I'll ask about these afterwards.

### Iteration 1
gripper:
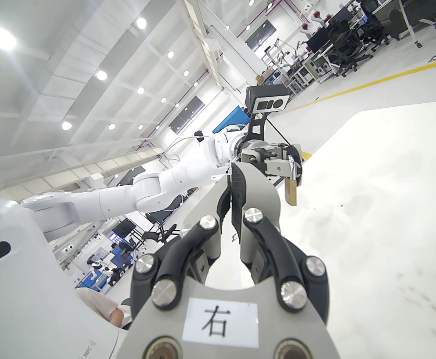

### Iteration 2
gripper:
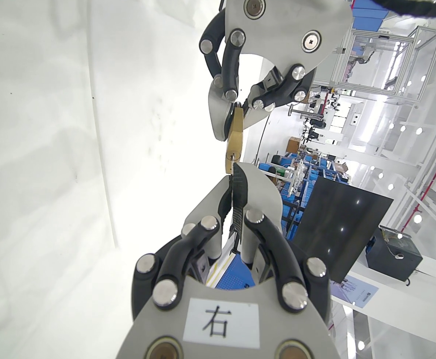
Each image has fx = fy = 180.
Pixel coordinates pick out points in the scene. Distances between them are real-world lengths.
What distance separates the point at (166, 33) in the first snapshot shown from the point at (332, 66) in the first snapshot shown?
about 424 cm

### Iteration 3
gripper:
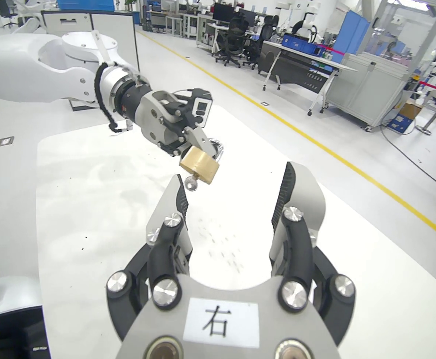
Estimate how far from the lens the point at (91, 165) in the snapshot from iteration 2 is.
about 19 cm
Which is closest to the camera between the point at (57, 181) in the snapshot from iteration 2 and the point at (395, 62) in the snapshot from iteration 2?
the point at (57, 181) in the snapshot from iteration 2
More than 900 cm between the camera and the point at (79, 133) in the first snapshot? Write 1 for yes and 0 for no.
0
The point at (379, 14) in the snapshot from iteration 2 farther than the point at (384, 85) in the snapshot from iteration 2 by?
about 192 cm
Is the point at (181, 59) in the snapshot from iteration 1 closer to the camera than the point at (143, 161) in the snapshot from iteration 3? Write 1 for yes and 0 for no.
0
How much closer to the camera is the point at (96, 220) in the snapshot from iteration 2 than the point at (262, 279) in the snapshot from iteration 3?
7 cm
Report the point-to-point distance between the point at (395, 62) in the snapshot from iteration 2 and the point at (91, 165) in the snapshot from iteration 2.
about 374 cm
